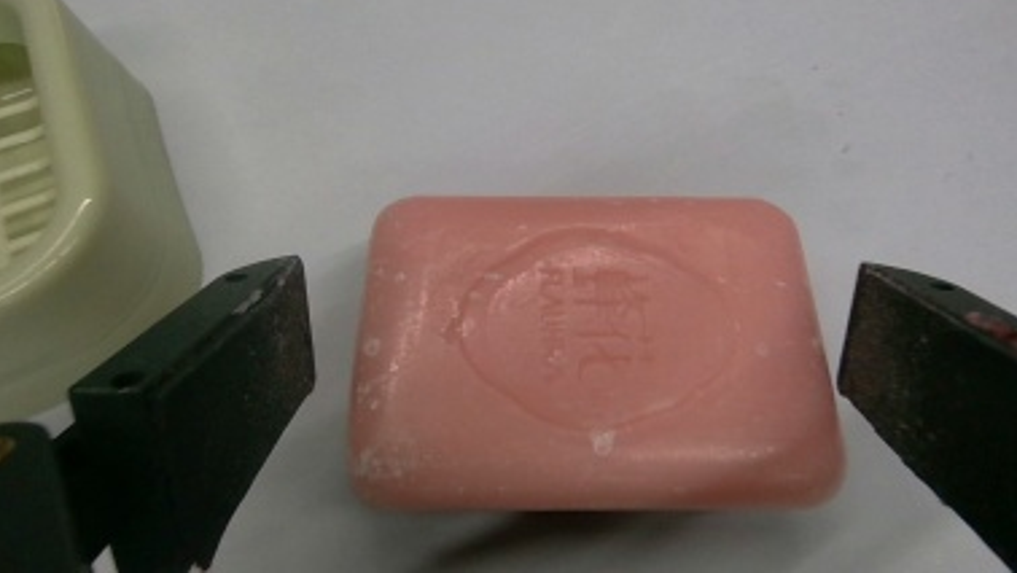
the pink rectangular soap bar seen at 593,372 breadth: 49 mm
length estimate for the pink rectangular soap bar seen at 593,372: 73 mm
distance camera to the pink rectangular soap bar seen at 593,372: 88 mm
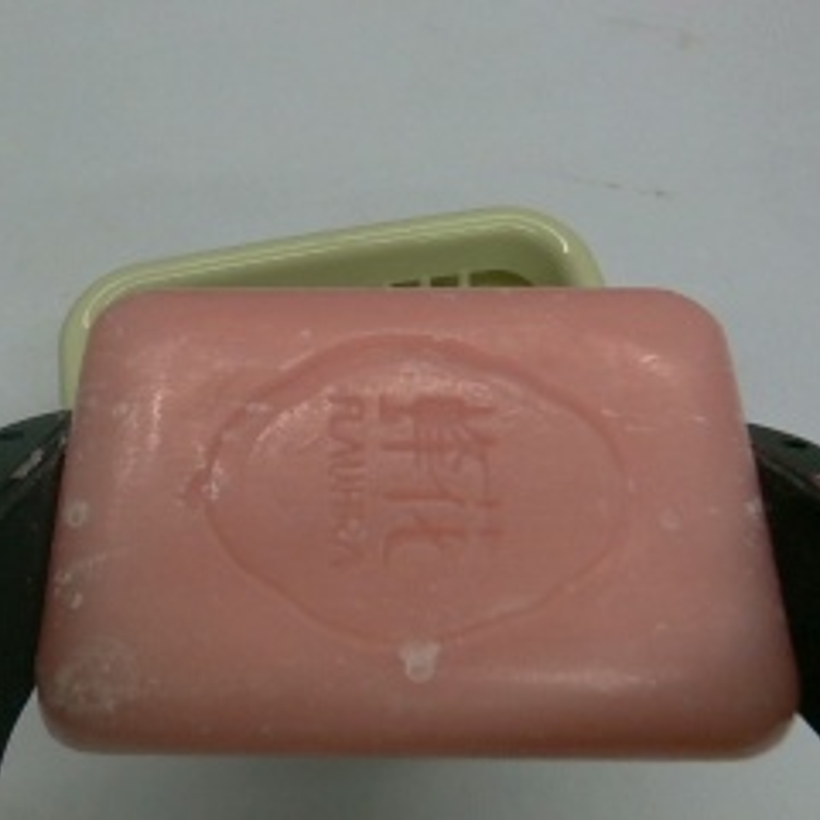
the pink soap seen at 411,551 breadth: 49 mm
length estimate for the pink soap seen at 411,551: 73 mm
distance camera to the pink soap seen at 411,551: 74 mm
